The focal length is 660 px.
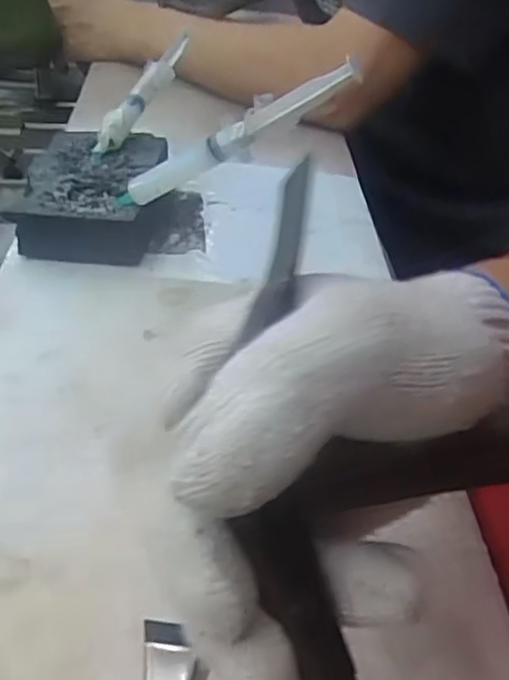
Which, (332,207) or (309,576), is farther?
(332,207)

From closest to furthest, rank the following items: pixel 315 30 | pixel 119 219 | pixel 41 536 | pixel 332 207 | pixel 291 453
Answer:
1. pixel 291 453
2. pixel 41 536
3. pixel 119 219
4. pixel 332 207
5. pixel 315 30

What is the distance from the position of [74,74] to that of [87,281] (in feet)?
1.56

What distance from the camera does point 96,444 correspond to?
0.31m

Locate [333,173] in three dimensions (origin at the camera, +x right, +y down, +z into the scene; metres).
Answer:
(0.065, -0.137, 0.544)

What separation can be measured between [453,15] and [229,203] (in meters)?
0.26

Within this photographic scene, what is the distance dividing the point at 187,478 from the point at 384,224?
0.69 metres

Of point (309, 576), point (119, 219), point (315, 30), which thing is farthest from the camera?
point (315, 30)

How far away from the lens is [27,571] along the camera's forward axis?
26.1 cm

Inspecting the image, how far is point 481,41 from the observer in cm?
60.2

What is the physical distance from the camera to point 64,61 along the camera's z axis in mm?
749

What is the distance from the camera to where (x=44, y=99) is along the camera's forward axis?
0.76 metres

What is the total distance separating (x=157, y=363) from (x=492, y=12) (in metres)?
0.46

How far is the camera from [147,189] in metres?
0.40

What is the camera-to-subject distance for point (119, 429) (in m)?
0.32

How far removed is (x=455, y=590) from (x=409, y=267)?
581mm

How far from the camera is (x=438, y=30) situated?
0.55m

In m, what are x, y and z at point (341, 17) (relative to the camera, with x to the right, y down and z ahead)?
(0.074, -0.272, 0.556)

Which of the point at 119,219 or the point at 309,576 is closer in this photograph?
the point at 309,576

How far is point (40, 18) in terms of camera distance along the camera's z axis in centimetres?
72.8

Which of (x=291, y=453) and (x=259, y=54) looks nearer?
(x=291, y=453)

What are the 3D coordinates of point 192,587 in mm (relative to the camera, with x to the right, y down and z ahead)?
(-14, 56, 152)
